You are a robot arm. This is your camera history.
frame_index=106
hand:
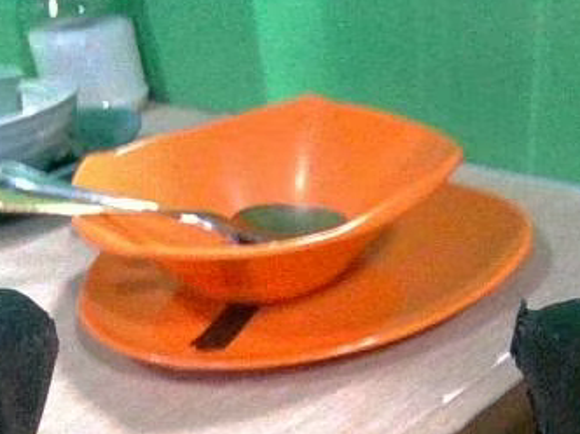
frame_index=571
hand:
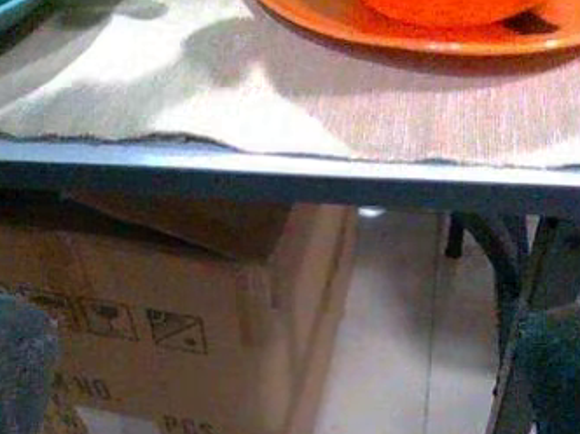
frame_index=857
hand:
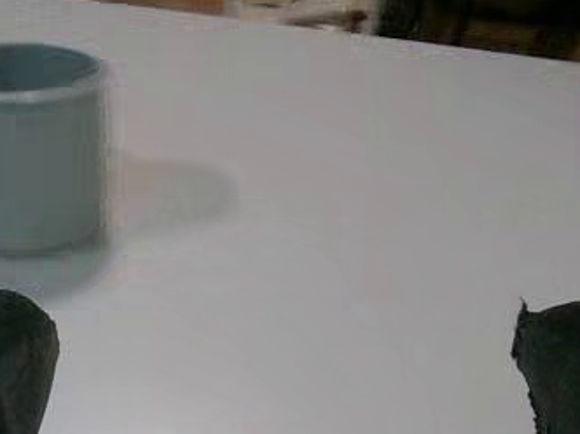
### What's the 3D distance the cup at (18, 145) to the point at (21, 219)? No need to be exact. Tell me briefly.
3 centimetres

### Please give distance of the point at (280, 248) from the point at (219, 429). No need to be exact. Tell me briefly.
Approximately 12 centimetres.

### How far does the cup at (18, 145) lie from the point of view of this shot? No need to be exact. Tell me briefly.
28 centimetres from the camera.

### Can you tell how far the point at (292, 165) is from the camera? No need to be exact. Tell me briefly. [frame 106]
41 centimetres.

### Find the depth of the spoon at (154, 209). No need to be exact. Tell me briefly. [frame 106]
Around 36 centimetres.

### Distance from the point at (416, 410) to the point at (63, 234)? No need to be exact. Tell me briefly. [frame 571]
55 centimetres or so.

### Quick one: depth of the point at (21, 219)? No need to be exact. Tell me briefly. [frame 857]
It's roughly 29 centimetres from the lens.

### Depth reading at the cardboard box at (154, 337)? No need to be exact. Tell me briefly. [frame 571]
I'd estimate 61 centimetres.

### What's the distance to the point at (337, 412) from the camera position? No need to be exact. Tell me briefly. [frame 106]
Maybe 26 centimetres.

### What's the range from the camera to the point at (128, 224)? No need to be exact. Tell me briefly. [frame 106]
Depth: 34 centimetres.

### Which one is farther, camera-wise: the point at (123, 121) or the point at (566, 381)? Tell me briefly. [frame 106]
That would be the point at (123, 121).

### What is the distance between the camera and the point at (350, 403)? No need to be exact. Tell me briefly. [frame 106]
The point at (350, 403) sits about 26 centimetres away.

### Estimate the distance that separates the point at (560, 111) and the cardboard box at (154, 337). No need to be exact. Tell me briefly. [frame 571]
Roughly 42 centimetres in a straight line.

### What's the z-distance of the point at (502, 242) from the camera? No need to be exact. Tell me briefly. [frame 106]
Approximately 33 centimetres.

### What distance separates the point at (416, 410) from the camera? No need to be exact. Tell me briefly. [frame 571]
The camera is 91 centimetres from the point at (416, 410).

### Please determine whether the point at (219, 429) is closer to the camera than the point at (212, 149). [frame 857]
yes

